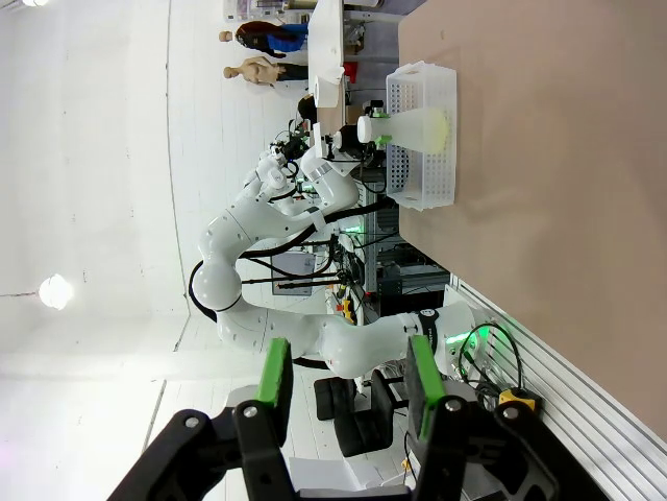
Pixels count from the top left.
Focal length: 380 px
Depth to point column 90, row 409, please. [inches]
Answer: Roughly 103.7 inches.
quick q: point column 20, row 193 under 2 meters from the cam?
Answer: No.
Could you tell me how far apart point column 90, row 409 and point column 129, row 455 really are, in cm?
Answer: Roughly 74.2 centimeters.
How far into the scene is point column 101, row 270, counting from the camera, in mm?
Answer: Roughly 4146 millimeters.
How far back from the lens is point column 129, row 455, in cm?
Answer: Roughly 225.3 centimeters.
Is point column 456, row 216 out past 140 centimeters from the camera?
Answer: No.
